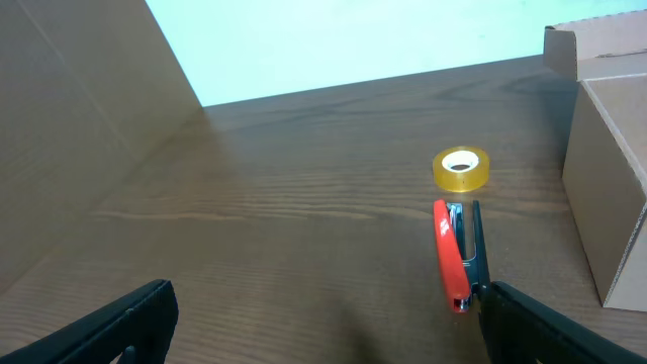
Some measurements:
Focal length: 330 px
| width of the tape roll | 5.3 cm |
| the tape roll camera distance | 34.2 cm |
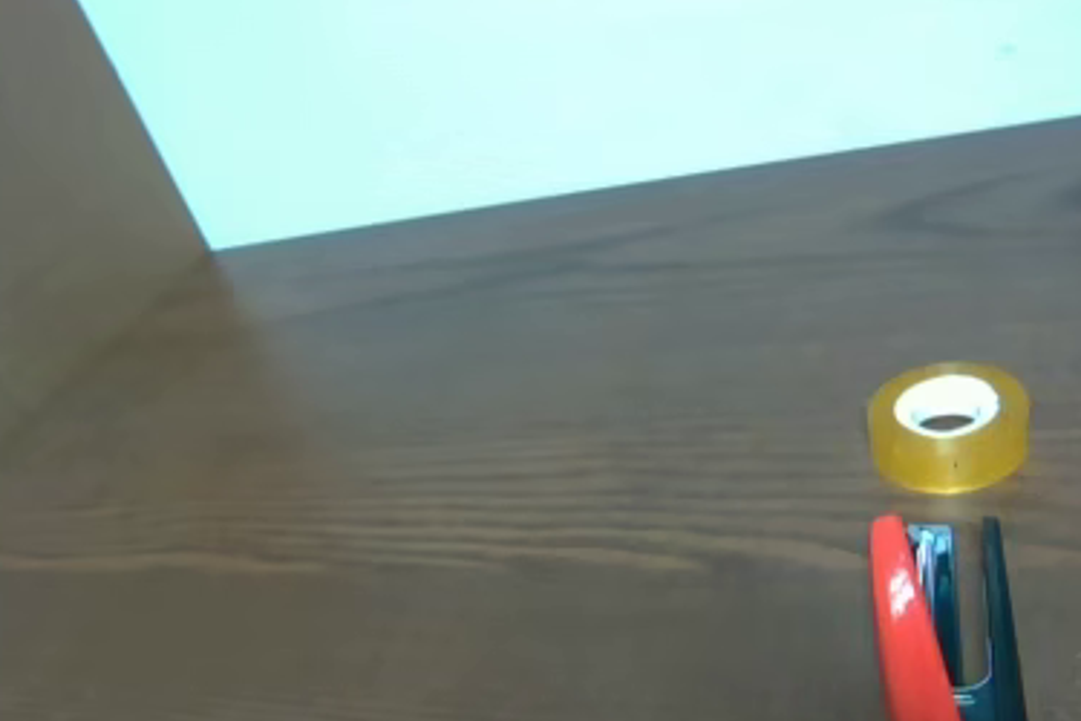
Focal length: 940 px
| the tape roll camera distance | 34.3 cm |
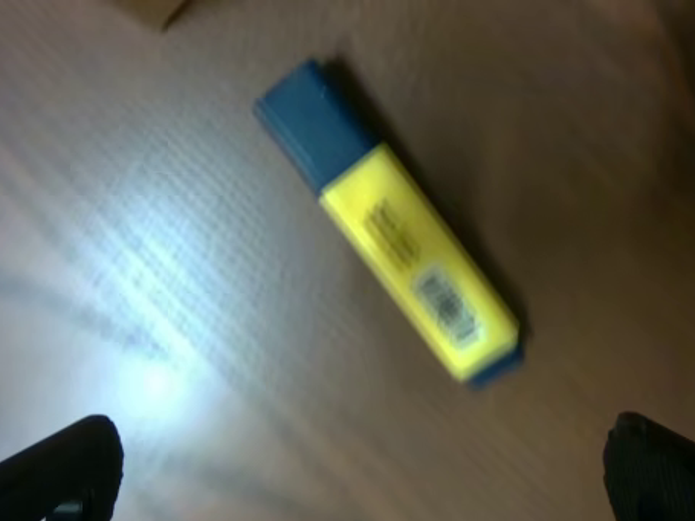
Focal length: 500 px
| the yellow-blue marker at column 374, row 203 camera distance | 15.4 cm |
